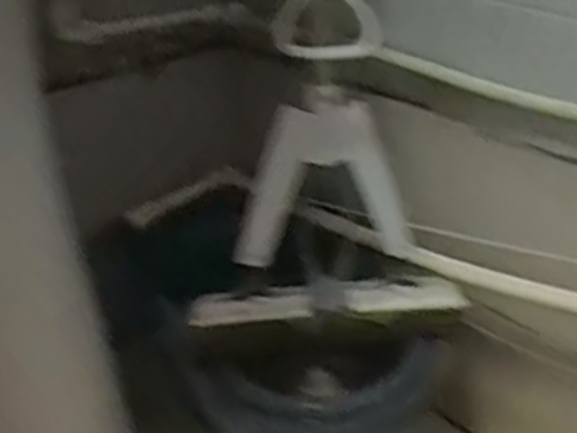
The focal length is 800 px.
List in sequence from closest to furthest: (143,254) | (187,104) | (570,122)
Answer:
(570,122)
(143,254)
(187,104)

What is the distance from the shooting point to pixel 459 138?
74.6cm

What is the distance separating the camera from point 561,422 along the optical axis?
819mm

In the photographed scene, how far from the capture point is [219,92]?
1332 mm

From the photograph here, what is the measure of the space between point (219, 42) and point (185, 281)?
0.349 m

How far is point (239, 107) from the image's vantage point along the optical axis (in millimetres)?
1395

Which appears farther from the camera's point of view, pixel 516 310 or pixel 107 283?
pixel 107 283

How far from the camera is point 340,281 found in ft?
2.538

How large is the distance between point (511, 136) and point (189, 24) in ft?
1.672

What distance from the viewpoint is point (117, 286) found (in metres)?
1.074

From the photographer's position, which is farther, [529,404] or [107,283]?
[107,283]

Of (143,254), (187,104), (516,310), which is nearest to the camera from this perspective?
(516,310)

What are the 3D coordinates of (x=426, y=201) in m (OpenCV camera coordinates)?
(0.133, -0.014, 0.773)

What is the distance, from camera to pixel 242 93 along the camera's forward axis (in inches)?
54.50

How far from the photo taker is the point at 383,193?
768mm

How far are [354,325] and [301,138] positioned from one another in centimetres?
19.1

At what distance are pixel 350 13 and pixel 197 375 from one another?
0.385 m

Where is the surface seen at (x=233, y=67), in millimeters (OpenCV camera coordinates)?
(-88, -239, 1293)

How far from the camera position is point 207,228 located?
3.657 ft

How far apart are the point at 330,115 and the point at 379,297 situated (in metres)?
0.186

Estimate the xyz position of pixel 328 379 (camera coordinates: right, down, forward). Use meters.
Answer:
(0.039, 0.162, 0.799)

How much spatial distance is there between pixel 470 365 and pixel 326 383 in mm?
147
